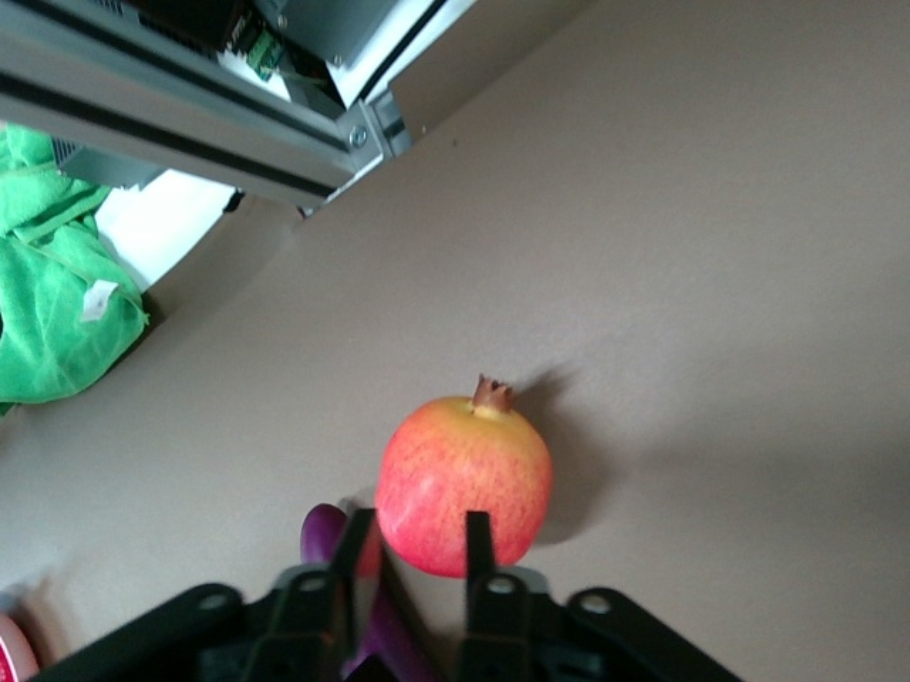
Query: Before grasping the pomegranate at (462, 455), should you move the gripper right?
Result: yes
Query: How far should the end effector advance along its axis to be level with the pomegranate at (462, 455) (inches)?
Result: around 1.8 inches
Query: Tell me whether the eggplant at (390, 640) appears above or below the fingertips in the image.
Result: below
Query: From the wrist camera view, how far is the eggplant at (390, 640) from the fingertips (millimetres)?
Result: around 145 millimetres
